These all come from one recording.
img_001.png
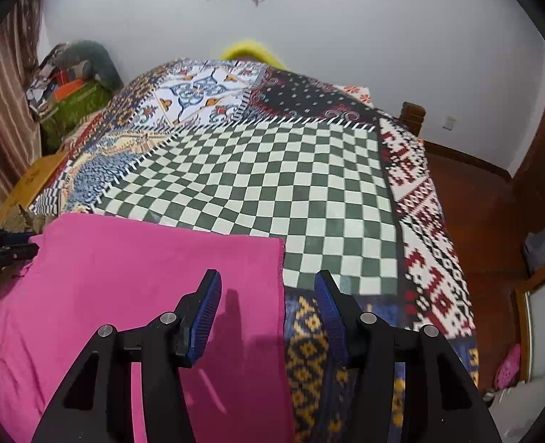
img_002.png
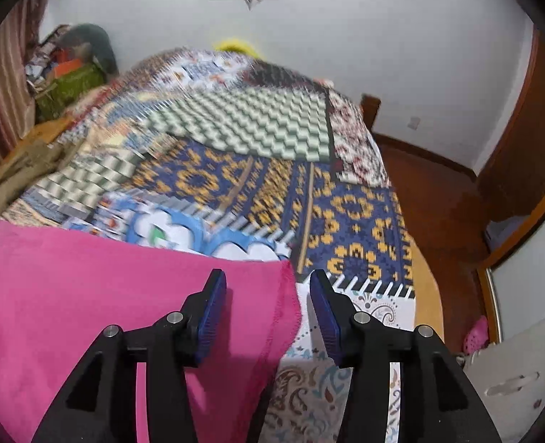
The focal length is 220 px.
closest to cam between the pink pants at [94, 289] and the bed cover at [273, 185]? The pink pants
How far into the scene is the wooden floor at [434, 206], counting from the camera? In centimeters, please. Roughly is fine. 109 cm
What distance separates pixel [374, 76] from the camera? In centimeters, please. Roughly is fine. 104 cm
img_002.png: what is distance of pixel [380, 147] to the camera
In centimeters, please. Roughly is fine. 138 cm
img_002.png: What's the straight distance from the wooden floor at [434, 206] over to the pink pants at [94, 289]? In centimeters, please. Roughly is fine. 149 cm
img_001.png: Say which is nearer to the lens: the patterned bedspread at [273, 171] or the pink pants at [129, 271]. The pink pants
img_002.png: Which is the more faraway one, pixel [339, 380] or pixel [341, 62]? Pixel [341, 62]
